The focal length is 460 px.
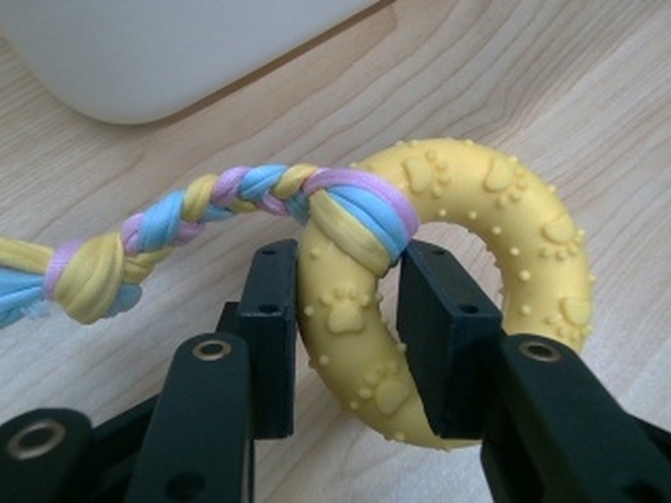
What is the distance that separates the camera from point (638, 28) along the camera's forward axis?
0.231 meters

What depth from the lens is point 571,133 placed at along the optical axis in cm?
20.0

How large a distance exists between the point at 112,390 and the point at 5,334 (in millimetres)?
39

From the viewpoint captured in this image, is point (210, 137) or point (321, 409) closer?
point (321, 409)

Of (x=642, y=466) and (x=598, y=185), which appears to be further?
(x=598, y=185)

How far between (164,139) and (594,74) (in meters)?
0.192

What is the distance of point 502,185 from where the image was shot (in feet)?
0.286

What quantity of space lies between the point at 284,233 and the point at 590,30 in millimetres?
183

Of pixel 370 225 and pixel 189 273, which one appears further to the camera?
pixel 189 273

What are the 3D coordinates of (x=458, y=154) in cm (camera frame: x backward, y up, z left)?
(-8.8, 1.9, -2.3)

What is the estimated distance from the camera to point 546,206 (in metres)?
0.089

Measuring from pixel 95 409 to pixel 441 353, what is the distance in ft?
0.367

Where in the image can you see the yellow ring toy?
(347, 309)

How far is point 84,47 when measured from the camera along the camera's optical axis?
4.91 inches

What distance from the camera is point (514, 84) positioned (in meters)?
0.205

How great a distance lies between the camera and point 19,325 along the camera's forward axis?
0.449 ft

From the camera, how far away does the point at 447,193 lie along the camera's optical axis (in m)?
0.087

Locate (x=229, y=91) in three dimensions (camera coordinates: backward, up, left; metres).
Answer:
(-0.181, 0.065, 0.043)
